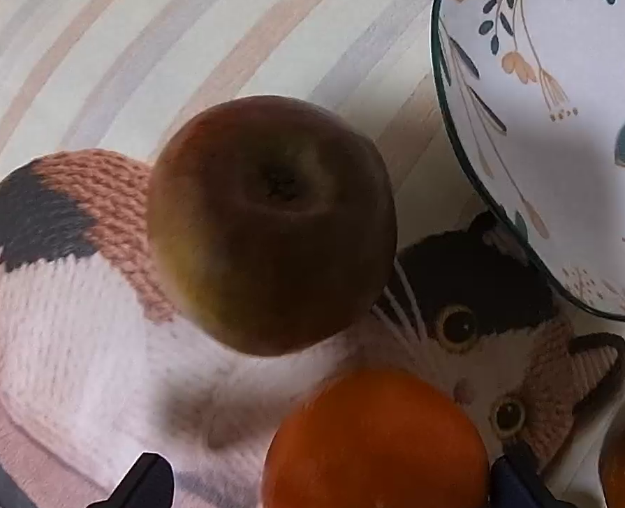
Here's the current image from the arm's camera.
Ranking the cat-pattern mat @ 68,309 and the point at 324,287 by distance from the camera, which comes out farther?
The cat-pattern mat @ 68,309.
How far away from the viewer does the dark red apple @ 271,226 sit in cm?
8.2 centimeters.
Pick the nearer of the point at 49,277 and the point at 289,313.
The point at 289,313.
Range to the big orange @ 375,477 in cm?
8.9 centimeters.
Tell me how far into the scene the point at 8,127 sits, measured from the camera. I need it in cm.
14.2 centimeters.
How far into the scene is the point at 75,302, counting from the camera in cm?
13.5 centimeters.
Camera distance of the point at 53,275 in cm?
13.6 centimeters.
